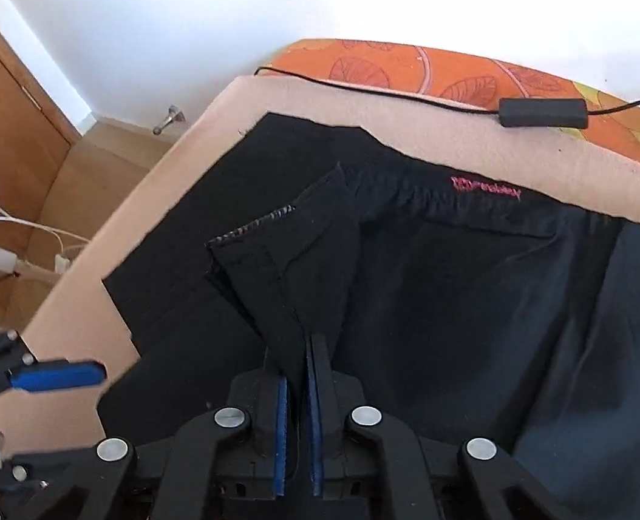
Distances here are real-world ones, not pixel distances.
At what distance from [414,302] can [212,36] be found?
51.6 centimetres

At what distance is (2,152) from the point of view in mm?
871

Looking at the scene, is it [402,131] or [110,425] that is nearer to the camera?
[110,425]

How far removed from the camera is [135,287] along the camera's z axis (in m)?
0.245

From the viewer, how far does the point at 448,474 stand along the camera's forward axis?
0.066 metres

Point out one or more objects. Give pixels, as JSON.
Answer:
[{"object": "cable", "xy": [543, 113]}]

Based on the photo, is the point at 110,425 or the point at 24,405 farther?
the point at 24,405

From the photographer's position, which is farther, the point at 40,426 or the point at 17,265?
the point at 17,265

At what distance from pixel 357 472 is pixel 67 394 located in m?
0.244

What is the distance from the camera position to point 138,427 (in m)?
0.180

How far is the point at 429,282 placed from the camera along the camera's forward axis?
0.186 m

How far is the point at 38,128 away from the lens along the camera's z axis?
3.234 ft

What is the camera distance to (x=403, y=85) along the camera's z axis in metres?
0.292

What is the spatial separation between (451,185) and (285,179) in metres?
0.112

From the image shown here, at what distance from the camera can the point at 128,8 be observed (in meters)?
0.508

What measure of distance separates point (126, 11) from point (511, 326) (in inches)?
30.15

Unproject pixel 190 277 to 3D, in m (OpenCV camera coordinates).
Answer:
(-0.084, 0.012, 0.234)

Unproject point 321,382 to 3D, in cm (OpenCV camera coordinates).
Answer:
(0.1, 3.1, 9.2)
